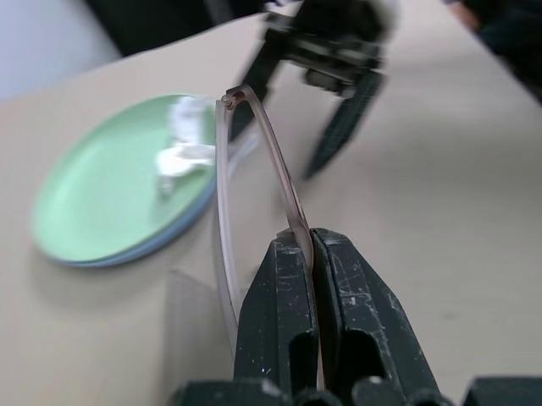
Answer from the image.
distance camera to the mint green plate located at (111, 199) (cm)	30.8
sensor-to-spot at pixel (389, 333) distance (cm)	6.1
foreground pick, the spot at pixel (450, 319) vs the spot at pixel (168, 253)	spot at pixel (450, 319)
